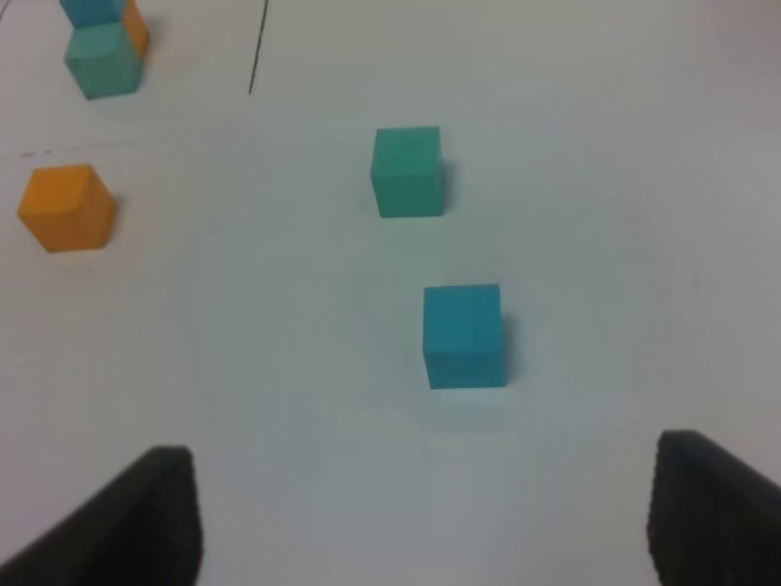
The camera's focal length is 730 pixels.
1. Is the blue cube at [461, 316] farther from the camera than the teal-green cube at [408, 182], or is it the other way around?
It's the teal-green cube.
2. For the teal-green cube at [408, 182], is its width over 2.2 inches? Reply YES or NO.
NO
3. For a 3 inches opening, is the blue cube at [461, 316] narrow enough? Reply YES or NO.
YES
